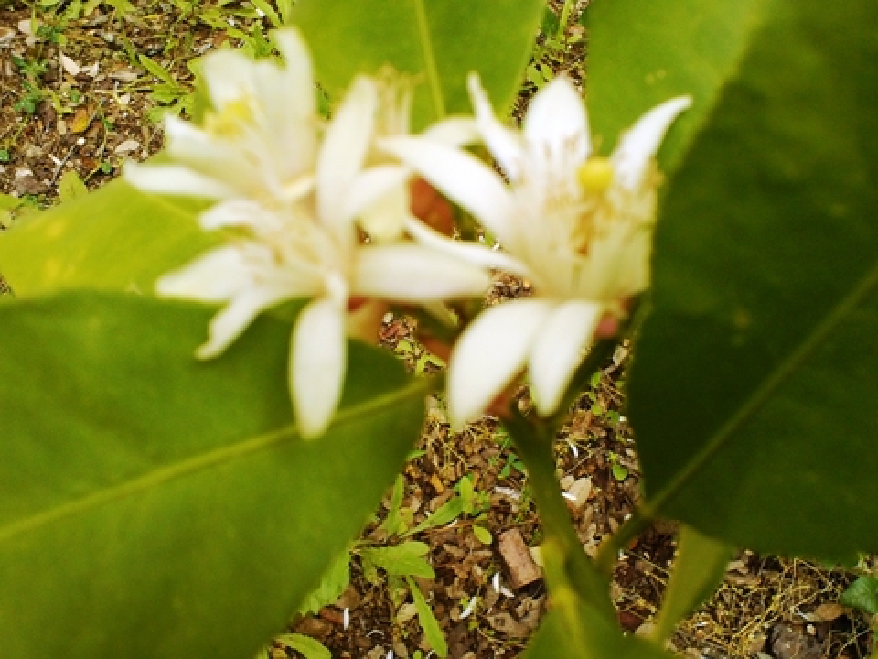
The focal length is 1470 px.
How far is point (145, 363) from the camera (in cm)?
18.6
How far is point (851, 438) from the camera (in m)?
0.177
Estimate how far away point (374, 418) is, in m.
0.191
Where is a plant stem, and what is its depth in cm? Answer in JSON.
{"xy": [556, 518], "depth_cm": 19.8}
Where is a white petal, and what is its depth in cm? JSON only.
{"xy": [291, 108], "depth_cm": 18.6}
